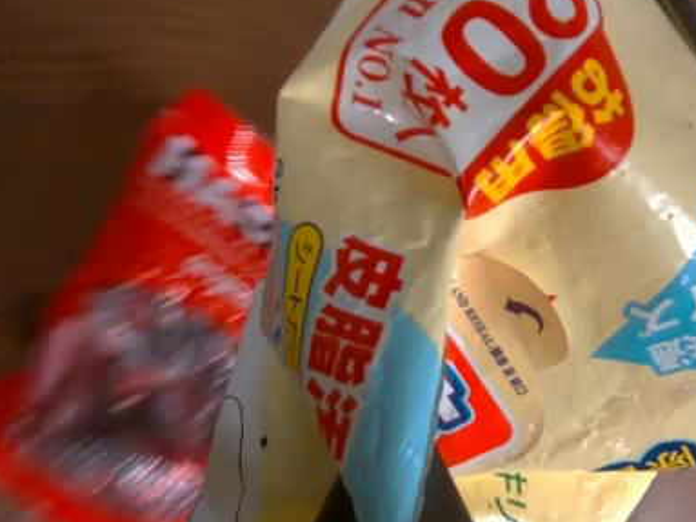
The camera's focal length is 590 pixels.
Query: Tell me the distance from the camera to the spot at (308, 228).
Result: 8.5 cm
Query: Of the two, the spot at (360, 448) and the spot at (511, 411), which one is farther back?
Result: the spot at (511, 411)
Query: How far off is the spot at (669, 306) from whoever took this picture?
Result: 9.1 cm
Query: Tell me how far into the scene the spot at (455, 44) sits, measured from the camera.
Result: 8.3 cm
